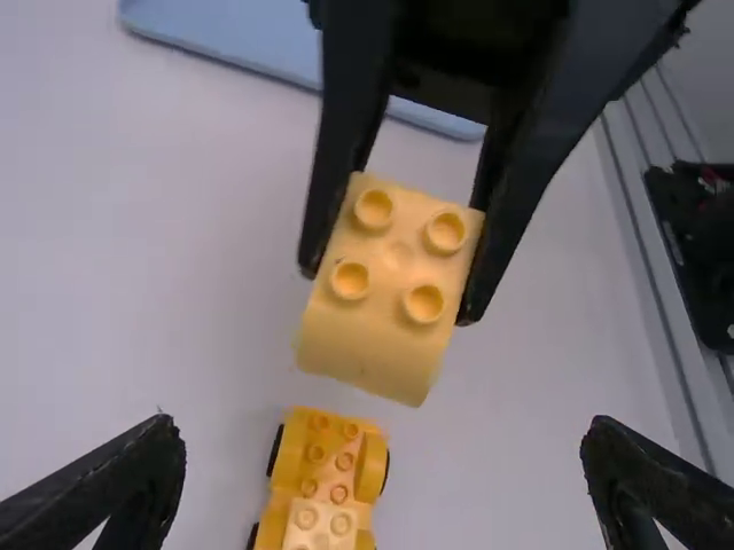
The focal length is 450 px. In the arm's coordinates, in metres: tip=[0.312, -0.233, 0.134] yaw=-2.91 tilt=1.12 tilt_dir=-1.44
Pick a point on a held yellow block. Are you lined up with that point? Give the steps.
Held yellow block: pixel (384, 287)
Going straight down, the gripper lands at: (321, 532)
Error right in the image ≈ -0.002 m
Error up in the image ≈ 0.025 m
Image right, in the arm's axes = (cos(yaw), sin(yaw)) = (cos(-2.91), sin(-2.91)) = (-0.973, -0.230)
Image up, in the arm's axes = (-sin(yaw), cos(yaw)) = (0.230, -0.973)
Move = error right × image right + error up × image up = -0.002 × (-0.973, -0.230) + 0.025 × (0.230, -0.973) = (0.008, -0.024) m
Goal = tip + move = (0.312, -0.233) + (0.008, -0.024) = (0.320, -0.257) m
Length of the move = √(0.008² + (-0.024)²) = 0.025 m
Lined up (within 0.02 m)? 0.025 ≥ 0.02, so no
